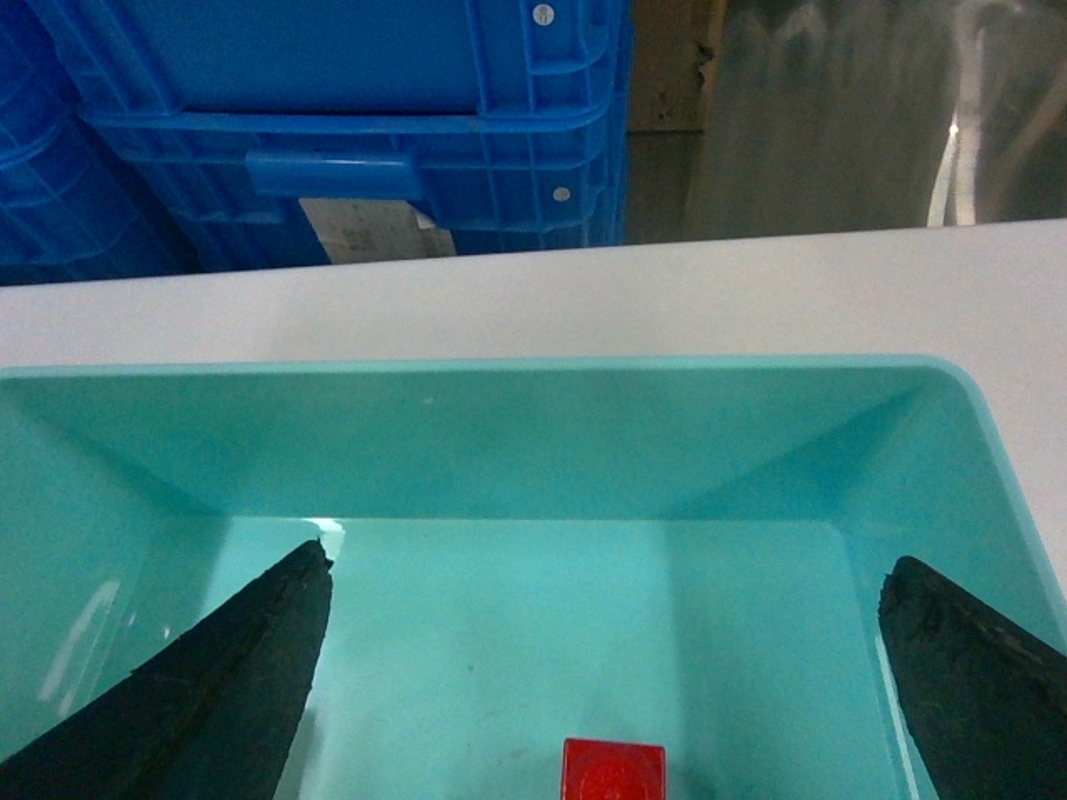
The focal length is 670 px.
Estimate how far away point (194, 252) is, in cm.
50.9
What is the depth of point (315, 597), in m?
0.093
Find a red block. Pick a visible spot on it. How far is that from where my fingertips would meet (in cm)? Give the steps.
Where the fingertips would meet: at (601, 569), depth ~ 10.1 cm
Red block: at (614, 770), depth ~ 18.0 cm
Forward = object depth - fingertip depth = 18.0 - 10.1 = 7.9 cm
Right of the fingertips ~ 1.1 cm
Down from the fingertips ~ 7.2 cm
Distance = sqrt(forward**2 + right**2 + down**2) = sqrt(7.9**2 + 1.1**2 + 7.2**2) = 10.7 cm
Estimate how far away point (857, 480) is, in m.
0.236
